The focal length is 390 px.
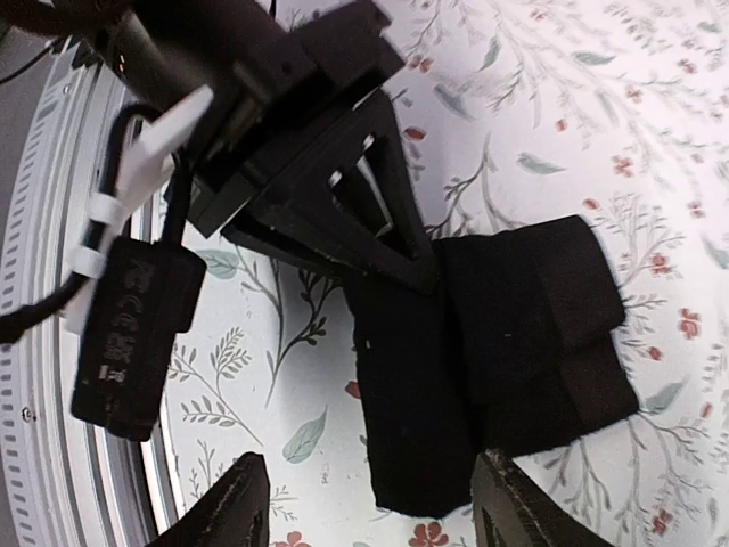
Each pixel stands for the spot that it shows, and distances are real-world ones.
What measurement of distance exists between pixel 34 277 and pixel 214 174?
0.706ft

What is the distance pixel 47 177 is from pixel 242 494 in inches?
11.85

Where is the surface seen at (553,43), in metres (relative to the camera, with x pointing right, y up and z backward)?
(0.123, 0.150, -0.206)

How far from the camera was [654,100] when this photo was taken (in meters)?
0.19

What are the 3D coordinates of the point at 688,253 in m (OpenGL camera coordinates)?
(0.175, 0.009, -0.161)

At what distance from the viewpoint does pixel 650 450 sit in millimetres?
139

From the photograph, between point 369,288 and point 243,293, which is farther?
point 243,293

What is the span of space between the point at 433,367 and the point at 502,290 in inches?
1.64

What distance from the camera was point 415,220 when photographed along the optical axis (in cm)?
14.9

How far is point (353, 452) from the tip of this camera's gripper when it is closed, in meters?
0.07

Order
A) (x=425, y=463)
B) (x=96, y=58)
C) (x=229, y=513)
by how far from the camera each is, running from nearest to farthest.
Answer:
(x=229, y=513) → (x=425, y=463) → (x=96, y=58)

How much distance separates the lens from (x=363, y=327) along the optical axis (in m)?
0.14

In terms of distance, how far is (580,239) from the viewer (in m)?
0.15

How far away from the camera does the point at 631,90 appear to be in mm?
191

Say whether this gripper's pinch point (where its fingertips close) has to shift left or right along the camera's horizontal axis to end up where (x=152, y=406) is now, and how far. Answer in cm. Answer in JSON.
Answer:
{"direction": "left", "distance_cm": 5.3}

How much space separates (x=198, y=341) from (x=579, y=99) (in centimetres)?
25.2

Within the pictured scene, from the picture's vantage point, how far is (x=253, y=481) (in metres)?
0.09

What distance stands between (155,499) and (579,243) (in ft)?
0.83

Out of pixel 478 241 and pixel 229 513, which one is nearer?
pixel 229 513

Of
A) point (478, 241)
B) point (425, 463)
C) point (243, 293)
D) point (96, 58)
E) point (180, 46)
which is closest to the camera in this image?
point (180, 46)

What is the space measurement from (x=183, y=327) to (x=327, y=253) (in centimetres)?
5.6

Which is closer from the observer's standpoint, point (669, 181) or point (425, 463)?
point (425, 463)

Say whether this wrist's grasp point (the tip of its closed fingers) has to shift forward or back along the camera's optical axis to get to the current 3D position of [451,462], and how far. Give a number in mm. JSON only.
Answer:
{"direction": "forward", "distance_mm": 34}

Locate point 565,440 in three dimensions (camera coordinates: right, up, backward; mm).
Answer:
(84, -72, -139)

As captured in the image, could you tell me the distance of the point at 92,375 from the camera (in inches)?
2.84

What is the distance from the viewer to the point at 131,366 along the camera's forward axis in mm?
78

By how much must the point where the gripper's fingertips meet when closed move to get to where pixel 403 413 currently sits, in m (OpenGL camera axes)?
(0.012, 0.001, -0.041)
